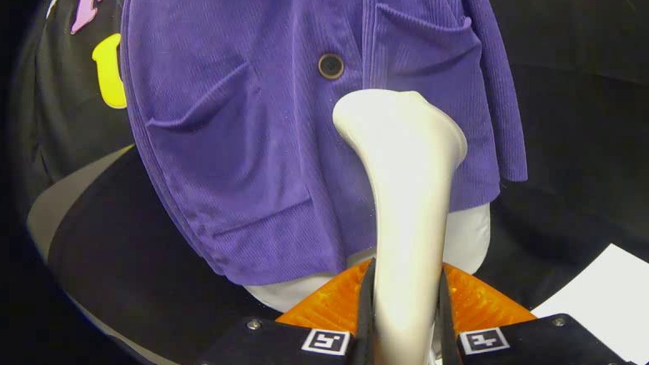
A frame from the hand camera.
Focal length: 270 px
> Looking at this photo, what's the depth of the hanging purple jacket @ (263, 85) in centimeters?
21.6 centimetres.
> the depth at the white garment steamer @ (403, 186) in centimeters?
12.6 centimetres.
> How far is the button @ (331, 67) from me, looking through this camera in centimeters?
20.0 centimetres.
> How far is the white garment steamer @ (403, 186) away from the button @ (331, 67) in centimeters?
13.4 centimetres.
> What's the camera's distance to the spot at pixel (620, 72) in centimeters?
24.5 centimetres.
